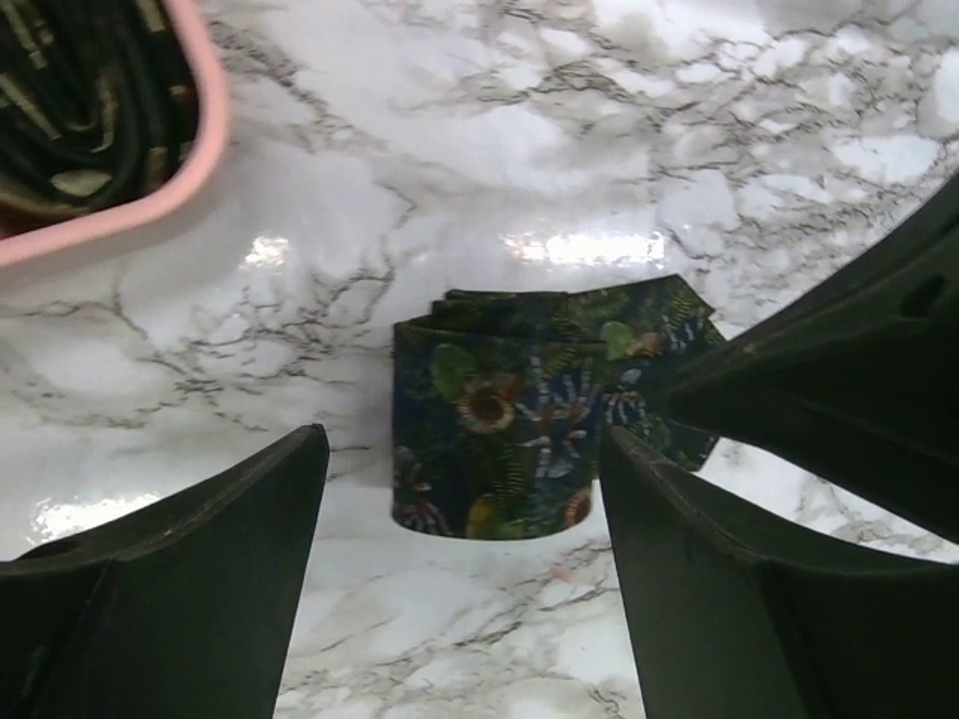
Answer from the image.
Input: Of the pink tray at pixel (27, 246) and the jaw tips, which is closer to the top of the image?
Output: The pink tray at pixel (27, 246).
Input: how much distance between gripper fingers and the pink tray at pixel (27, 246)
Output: 10.2 cm.
